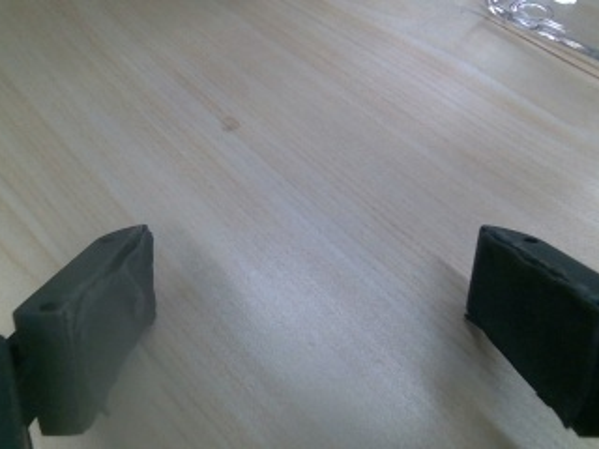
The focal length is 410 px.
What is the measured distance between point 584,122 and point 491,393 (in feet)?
0.319

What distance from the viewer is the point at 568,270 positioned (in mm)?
72

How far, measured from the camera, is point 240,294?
104 millimetres

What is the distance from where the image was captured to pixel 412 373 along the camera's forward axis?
0.318 ft

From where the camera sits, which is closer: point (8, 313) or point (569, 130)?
point (8, 313)

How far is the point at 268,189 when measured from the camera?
0.393 feet

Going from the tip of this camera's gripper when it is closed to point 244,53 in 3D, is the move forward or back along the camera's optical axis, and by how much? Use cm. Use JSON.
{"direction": "forward", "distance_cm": 3.5}

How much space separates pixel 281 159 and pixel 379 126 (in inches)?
1.36

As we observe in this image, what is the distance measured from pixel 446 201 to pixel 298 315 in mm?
55

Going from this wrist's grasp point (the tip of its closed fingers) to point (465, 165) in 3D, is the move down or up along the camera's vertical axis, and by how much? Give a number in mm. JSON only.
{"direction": "up", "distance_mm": 24}

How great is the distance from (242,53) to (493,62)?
9.1 cm

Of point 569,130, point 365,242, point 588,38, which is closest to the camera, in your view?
point 365,242

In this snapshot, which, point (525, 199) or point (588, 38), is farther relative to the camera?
point (588, 38)

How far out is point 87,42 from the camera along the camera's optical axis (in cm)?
14.8

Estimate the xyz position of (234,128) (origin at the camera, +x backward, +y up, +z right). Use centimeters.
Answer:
(-13.1, 3.1, -2.1)

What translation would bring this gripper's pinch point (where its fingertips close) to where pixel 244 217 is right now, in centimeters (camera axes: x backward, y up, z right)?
(-0.2, 0.8, -1.8)

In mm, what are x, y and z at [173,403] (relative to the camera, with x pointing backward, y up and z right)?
(-91, -41, -29)

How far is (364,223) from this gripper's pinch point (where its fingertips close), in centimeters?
1.7

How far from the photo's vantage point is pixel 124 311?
70mm

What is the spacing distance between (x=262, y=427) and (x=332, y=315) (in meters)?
0.030

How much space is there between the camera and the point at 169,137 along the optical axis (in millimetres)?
128

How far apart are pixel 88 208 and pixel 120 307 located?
0.189 ft

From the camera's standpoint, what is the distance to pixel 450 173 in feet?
0.412

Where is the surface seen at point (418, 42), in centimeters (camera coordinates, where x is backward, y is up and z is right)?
(-15.5, 6.8, 4.4)

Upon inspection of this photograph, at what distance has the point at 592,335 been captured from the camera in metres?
0.063

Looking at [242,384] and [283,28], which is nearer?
[242,384]

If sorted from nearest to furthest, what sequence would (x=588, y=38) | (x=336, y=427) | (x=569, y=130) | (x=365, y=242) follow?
(x=336, y=427) → (x=365, y=242) → (x=569, y=130) → (x=588, y=38)
